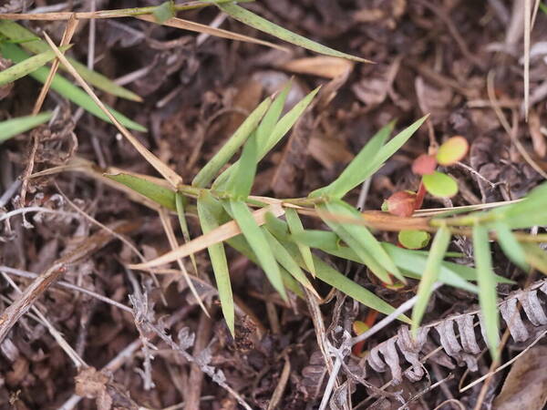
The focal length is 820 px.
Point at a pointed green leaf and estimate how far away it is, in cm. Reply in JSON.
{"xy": [218, 255], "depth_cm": 18.9}
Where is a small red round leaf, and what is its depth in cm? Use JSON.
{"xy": [452, 150], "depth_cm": 16.3}
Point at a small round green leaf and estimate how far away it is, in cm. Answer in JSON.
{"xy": [440, 185], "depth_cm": 16.5}
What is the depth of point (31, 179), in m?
0.203
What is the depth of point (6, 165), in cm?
21.7
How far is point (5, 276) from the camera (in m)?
0.204
